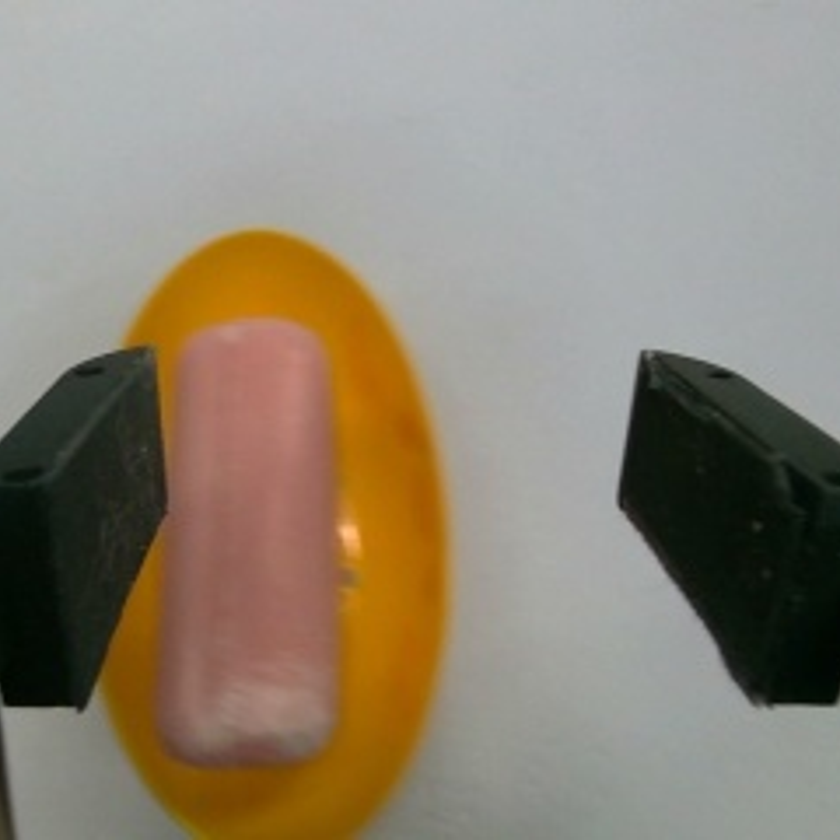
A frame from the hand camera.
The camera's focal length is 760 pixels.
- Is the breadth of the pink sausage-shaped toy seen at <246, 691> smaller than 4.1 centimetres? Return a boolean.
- True
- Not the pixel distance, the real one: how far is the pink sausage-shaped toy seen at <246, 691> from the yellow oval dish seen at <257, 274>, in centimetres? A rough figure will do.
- 9 centimetres.
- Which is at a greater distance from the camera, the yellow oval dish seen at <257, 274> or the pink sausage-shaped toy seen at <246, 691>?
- The yellow oval dish.
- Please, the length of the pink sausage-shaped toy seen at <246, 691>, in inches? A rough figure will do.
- 3 inches.
